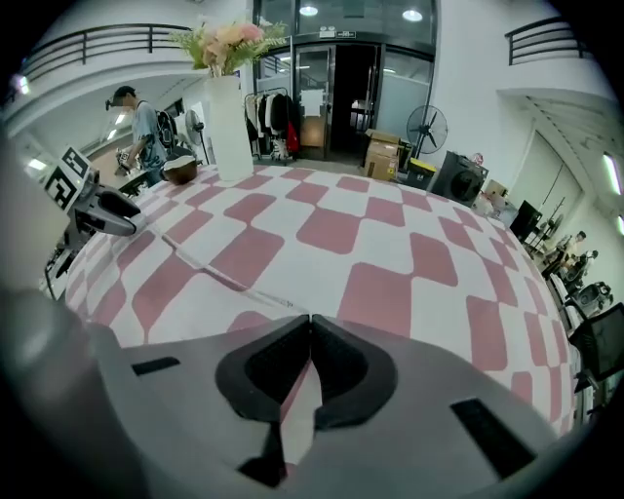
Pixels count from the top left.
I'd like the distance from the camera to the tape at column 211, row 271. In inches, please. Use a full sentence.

The distance from the camera to the tape at column 211, row 271 is 5.3 in.

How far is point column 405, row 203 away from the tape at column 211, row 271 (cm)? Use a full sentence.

The distance separating point column 405, row 203 and the tape at column 211, row 271 is roughly 32.3 cm.

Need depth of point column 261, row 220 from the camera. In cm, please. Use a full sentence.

Looking through the camera, point column 261, row 220 is about 19.7 cm away.

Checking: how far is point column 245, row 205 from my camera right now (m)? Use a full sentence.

Point column 245, row 205 is at a depth of 0.228 m.

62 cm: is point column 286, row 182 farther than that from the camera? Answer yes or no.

No

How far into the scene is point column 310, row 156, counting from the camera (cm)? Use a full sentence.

Along the camera's viewing axis, point column 310, row 156 is 299.9 cm out.

